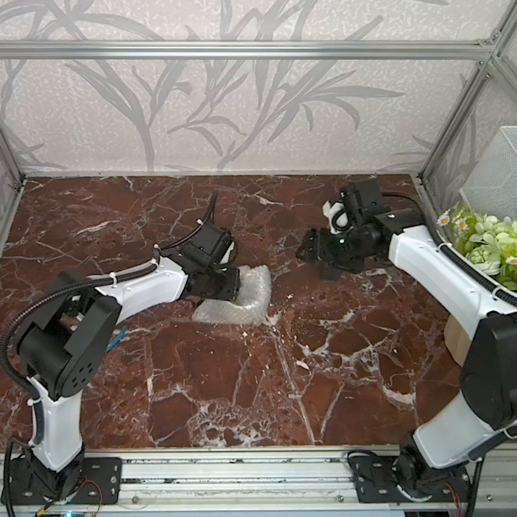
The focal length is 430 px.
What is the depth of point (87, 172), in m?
1.27
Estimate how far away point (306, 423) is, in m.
0.81
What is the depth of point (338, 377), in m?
0.87
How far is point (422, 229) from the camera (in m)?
0.62
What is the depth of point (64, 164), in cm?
124.4
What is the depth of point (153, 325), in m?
0.94
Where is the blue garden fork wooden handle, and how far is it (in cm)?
(122, 330), 92.3 cm
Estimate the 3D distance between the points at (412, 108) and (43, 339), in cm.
103.5
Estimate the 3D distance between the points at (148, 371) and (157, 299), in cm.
31.5
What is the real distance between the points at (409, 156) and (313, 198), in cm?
31.7
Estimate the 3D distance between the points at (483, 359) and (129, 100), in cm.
90.9
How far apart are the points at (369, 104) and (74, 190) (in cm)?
82.1
